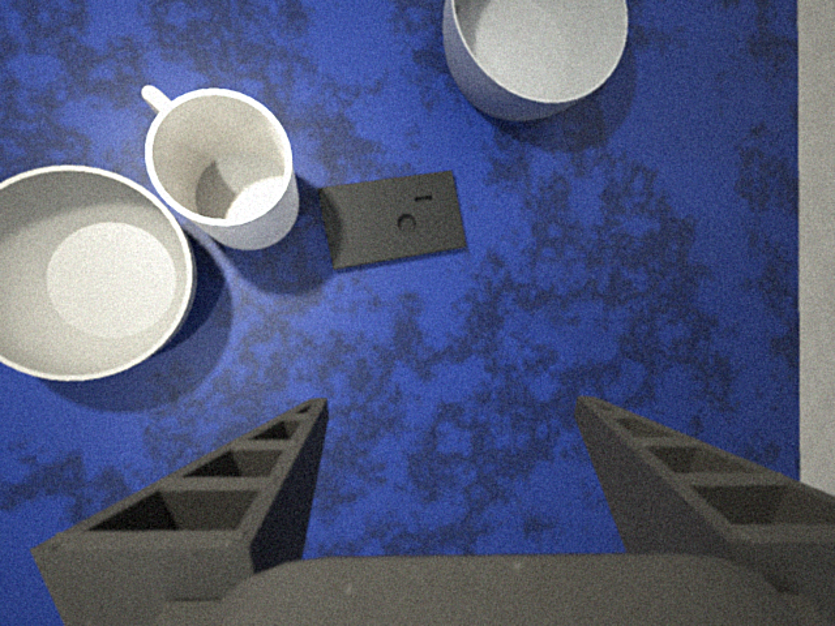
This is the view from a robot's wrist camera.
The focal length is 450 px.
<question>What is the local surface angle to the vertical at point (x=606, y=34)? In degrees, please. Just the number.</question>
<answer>7</answer>
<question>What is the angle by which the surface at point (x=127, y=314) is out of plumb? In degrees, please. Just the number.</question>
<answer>90</answer>
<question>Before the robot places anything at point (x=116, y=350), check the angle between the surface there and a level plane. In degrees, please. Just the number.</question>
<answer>54</answer>
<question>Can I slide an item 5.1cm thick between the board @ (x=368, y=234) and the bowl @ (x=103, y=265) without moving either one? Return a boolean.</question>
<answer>True</answer>
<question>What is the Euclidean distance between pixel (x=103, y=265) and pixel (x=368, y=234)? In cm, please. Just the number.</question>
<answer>21.3</answer>
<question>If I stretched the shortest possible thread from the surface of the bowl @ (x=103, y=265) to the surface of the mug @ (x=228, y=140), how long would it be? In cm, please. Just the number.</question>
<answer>0.7</answer>
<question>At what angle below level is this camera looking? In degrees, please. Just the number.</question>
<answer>78</answer>
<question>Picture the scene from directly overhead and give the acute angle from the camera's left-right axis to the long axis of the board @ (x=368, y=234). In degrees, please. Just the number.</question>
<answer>11</answer>
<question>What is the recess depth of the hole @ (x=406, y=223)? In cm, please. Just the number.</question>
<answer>0.8</answer>
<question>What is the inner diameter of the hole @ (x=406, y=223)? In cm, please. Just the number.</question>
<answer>1.8</answer>
